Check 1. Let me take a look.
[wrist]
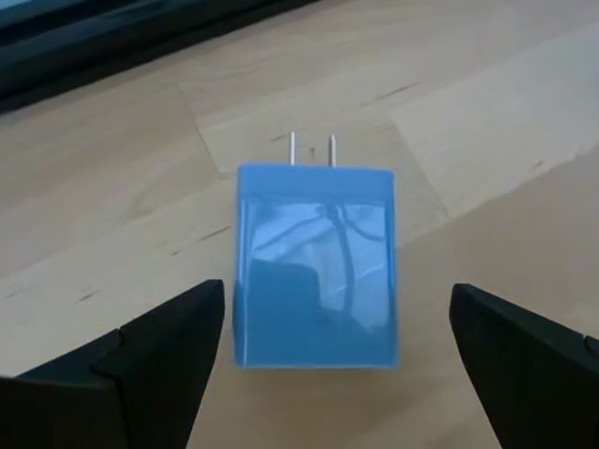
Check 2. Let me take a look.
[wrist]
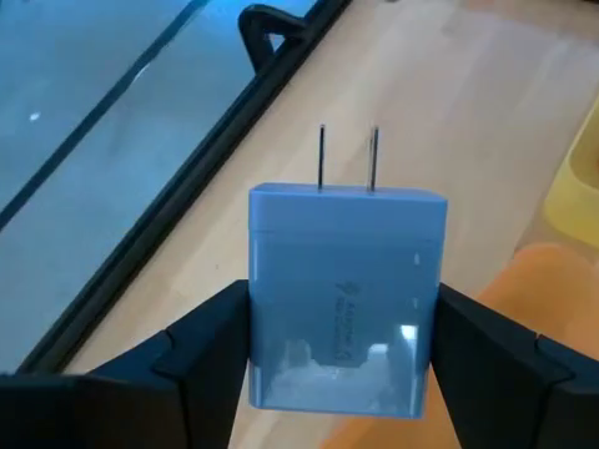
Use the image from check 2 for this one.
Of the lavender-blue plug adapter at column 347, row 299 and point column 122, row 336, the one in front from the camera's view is the lavender-blue plug adapter at column 347, row 299.
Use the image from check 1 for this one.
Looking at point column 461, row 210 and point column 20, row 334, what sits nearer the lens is point column 20, row 334.
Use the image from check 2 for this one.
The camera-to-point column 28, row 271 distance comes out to 138 cm.
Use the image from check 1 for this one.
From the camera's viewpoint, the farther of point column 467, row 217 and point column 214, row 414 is point column 467, row 217.
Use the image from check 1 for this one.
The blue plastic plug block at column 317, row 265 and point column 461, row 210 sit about 7 cm from each other.
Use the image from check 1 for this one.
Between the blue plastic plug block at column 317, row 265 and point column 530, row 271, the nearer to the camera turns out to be the blue plastic plug block at column 317, row 265.
